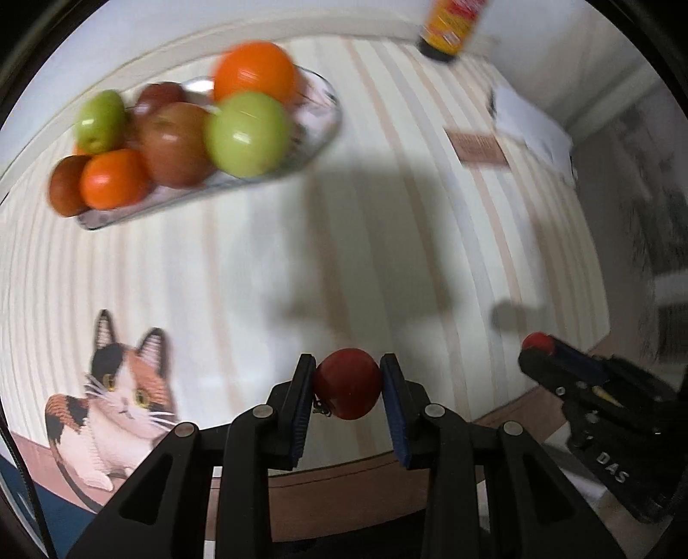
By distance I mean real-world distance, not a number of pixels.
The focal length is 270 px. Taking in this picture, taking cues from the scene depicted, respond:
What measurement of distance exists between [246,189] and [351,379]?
16.2cm

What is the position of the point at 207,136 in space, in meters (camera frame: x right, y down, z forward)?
(-0.086, -0.097, 0.127)

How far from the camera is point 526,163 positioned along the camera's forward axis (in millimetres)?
228

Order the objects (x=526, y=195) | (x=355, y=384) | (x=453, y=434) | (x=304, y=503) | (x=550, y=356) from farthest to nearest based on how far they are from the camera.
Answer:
(x=526, y=195) > (x=304, y=503) > (x=550, y=356) > (x=355, y=384) > (x=453, y=434)

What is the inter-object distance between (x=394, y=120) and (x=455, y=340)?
0.205 metres

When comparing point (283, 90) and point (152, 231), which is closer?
point (283, 90)

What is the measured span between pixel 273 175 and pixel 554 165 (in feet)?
1.111

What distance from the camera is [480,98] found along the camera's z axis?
0.237 m

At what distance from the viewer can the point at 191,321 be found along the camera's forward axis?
0.166m

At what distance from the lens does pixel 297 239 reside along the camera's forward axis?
0.184 m

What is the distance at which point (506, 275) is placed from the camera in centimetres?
20.1

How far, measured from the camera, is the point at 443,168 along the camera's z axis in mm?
208

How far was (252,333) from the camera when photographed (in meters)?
0.171

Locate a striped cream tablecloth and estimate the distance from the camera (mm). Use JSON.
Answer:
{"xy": [387, 257], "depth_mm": 189}

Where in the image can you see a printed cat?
[115,400]

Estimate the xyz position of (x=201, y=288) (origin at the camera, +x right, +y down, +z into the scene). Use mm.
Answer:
(-105, -3, 171)

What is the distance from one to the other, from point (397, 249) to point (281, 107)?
5.05 inches

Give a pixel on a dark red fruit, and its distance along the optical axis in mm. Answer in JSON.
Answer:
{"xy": [347, 383], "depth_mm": 101}

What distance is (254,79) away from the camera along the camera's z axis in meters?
0.129

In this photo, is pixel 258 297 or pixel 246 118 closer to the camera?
pixel 246 118
